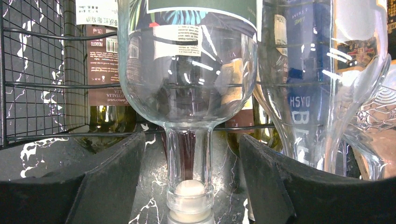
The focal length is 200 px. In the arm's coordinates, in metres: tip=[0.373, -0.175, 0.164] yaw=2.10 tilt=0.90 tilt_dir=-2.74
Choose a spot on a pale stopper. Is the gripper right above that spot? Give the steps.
Pale stopper: pixel (190, 189)
Where the gripper would land: (191, 137)
Offset right in the image ≈ -0.002 m
Offset up in the image ≈ -0.033 m
Image right, in the arm's axes = (cos(yaw), sin(yaw)) = (cos(2.10), sin(2.10)) = (-0.505, 0.863)
Image up, in the arm's axes = (-sin(yaw), cos(yaw)) = (-0.863, -0.505)
Move = offset right × image right + offset up × image up = -0.002 × (-0.505, 0.863) + (-0.033) × (-0.863, -0.505) = (0.029, 0.015) m
Target = tip + move = (0.373, -0.175) + (0.029, 0.015) = (0.402, -0.160) m
Distance to move = √(0.029² + 0.015²) = 0.033 m
Lined up (within 0.02 m)? 0.033 ≥ 0.02, so no
